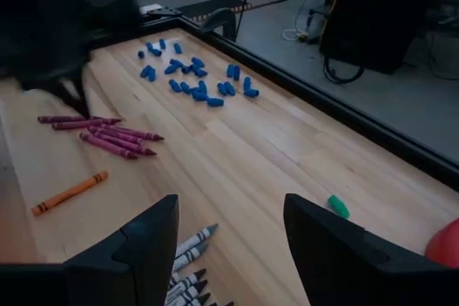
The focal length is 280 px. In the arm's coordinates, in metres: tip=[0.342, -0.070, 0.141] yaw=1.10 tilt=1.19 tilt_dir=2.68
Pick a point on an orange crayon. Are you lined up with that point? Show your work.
Orange crayon: at (70, 193)
Where the gripper would land if lowered vertically: below the image
Gap right in the image ≈ -0.159 m
Gap up in the image ≈ 0.128 m
Image right, in the arm's axes = (cos(yaw), sin(yaw)) = (cos(1.10), sin(1.10)) = (0.454, 0.891)
Image up, in the arm's axes = (-sin(yaw), cos(yaw)) = (-0.891, 0.454)
Move = gap right × image right + gap up × image up = -0.159 × (0.454, 0.891) + 0.128 × (-0.891, 0.454) = (-0.186, -0.084) m
Target = tip + move = (0.342, -0.070) + (-0.186, -0.084) = (0.156, -0.154) m
Length of the move = √((-0.186)² + (-0.084)²) = 0.204 m
Lined up (within 0.02 m)? 0.204 ≥ 0.02, so no
